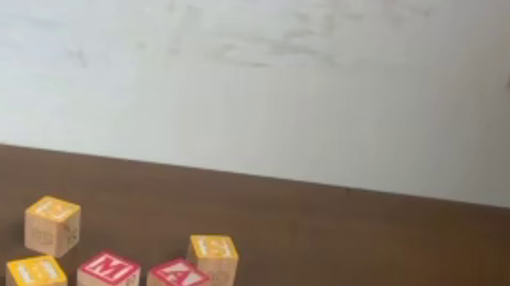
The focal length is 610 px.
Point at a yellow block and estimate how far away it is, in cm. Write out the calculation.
Location: (34, 271)
Endpoints: (13, 276), (60, 267)
Span in pixels = sqrt((60 - 13)^2 + (276 - 267)^2) = 48 px
Actual span: about 2.9 cm
Distance = focal length * actual span / span in pixels = 610 * 2.9 / 48 = 36.9 cm
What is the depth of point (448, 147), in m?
0.624
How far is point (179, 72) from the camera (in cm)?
58.6
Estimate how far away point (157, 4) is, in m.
0.555
